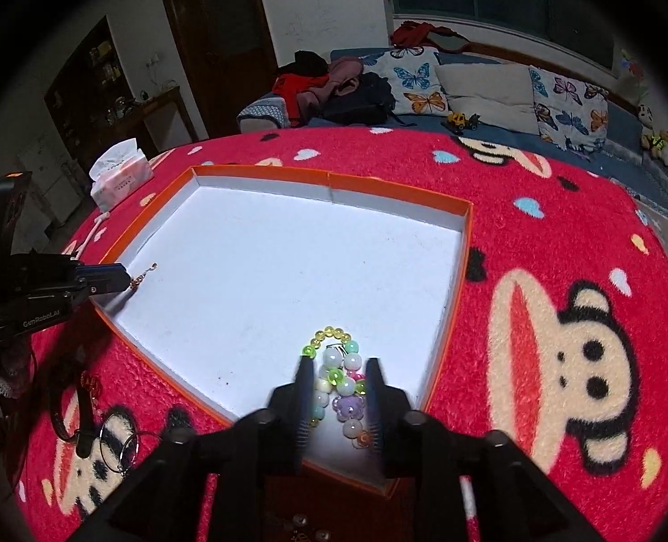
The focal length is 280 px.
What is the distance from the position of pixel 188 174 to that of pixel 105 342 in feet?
0.678

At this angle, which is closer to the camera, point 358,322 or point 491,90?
point 358,322

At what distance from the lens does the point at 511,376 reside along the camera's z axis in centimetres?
12.4

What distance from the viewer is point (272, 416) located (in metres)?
0.075

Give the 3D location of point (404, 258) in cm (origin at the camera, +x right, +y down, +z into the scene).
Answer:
(4.9, -0.9, 18.7)

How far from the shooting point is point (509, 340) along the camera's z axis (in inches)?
5.43

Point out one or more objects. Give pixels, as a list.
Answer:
- colourful beaded bracelet (341, 376)

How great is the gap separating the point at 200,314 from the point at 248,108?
128.2cm

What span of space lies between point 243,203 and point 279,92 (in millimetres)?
1227

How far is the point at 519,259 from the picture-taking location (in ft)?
0.565

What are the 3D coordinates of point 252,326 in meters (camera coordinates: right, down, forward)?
(-0.053, 0.035, 0.169)

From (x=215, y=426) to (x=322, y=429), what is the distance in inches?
2.58

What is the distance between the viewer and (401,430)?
0.073 m

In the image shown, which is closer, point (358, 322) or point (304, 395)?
point (304, 395)

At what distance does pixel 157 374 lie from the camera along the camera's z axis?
6.08 inches

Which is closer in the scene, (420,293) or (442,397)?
(442,397)

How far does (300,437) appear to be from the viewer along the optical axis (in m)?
0.072

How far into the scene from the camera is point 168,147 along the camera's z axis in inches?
91.09
